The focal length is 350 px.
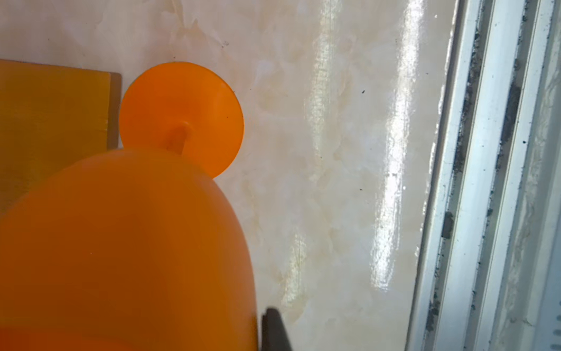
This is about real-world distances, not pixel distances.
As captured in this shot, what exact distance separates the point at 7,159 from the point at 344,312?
0.929 ft

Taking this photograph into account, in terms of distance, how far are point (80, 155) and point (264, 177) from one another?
0.14m

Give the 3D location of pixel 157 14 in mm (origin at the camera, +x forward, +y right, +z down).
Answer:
(250, -94, -114)

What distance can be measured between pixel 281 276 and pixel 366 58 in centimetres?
17.1

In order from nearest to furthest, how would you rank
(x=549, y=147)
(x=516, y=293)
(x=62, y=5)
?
(x=62, y=5) < (x=549, y=147) < (x=516, y=293)

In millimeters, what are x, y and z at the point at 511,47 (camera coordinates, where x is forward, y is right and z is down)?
(256, 164, -87)

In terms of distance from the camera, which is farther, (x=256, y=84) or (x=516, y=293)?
(x=516, y=293)

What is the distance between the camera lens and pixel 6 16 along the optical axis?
25.0 centimetres

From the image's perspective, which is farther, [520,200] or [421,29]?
[520,200]

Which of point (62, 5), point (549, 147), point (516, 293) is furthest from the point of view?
point (516, 293)

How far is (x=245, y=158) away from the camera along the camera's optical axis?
0.27 metres

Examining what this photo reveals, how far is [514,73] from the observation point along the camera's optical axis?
0.856ft

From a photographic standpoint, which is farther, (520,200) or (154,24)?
(520,200)

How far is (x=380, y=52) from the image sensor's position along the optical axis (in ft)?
0.84

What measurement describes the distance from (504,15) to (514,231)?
0.15 m

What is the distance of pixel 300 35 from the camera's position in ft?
0.83

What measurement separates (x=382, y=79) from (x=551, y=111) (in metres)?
0.12

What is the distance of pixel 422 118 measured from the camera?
0.880 ft

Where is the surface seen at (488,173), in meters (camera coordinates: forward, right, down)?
(0.278, 0.153, -0.003)

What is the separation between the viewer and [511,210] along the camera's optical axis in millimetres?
283

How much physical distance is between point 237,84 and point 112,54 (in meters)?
0.10

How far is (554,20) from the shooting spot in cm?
25.0

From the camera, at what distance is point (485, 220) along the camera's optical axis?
285mm
